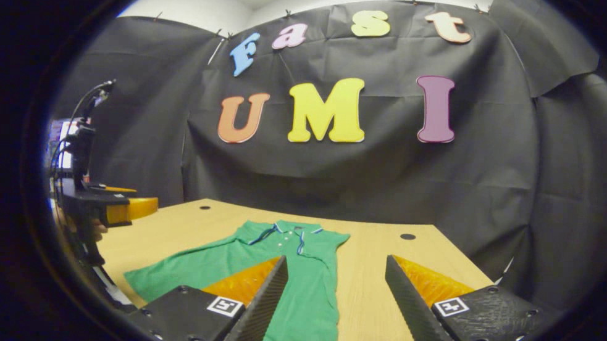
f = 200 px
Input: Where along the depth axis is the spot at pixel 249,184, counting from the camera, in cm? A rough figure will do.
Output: 97 centimetres
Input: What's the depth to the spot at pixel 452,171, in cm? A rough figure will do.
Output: 58 centimetres
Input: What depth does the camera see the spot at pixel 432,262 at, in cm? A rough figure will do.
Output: 37 centimetres
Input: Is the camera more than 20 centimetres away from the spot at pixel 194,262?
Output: yes
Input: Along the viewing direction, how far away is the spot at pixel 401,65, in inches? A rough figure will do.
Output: 25 inches
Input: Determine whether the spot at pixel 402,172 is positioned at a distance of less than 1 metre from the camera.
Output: yes
